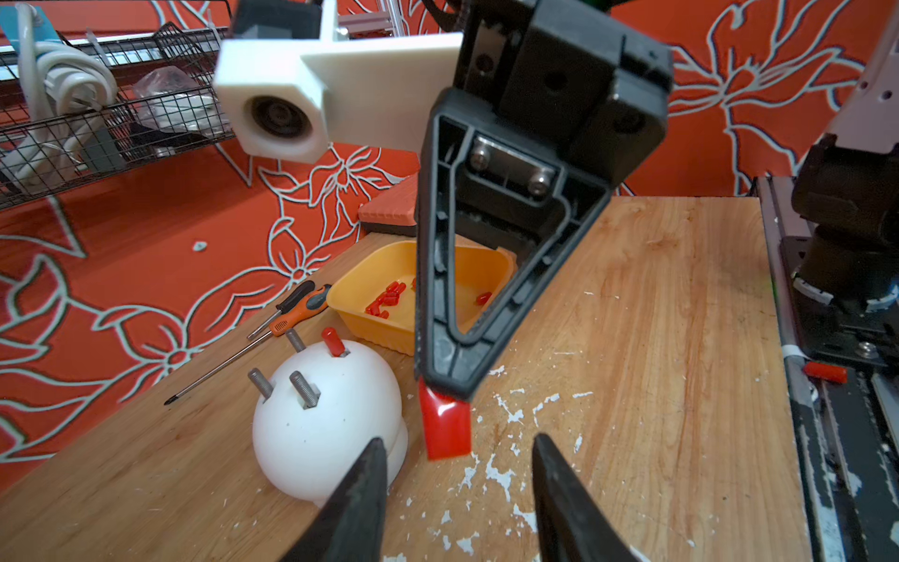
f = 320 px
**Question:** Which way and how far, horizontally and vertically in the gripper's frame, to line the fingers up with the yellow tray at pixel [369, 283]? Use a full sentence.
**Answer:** It's 13.6 cm to the left and 15.3 cm down in the gripper's frame.

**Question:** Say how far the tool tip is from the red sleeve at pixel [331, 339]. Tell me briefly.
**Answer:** About 18.2 cm straight-line.

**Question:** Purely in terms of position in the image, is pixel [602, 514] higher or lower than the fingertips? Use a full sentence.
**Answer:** Pixel [602, 514] is lower in the image.

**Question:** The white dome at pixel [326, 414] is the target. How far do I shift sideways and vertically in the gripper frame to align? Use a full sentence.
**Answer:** It's 9.1 cm to the left and 9.8 cm down in the gripper's frame.

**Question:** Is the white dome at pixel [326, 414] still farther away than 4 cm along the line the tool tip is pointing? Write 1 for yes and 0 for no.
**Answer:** 1

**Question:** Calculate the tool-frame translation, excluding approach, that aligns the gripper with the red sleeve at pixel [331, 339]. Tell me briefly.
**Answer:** You'd move 9.7 cm to the left and 6.9 cm down.

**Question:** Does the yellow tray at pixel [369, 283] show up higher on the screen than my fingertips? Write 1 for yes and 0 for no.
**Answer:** 1.

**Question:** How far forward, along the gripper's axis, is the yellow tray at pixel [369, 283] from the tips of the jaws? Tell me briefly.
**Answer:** 37.7 cm from the fingertips.

